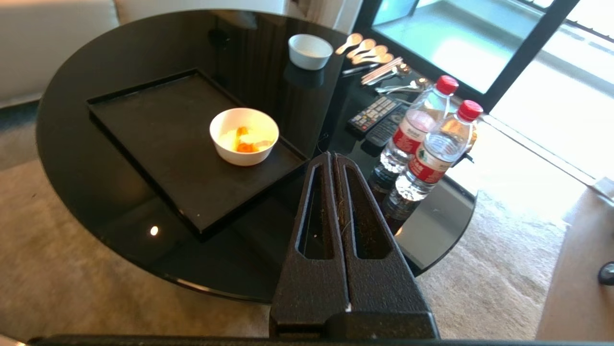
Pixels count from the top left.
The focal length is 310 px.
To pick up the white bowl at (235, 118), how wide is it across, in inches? Around 4.8 in, I'd say.
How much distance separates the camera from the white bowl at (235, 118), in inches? Looks like 23.5 in.
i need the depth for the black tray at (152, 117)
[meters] 0.591 m, roughly.
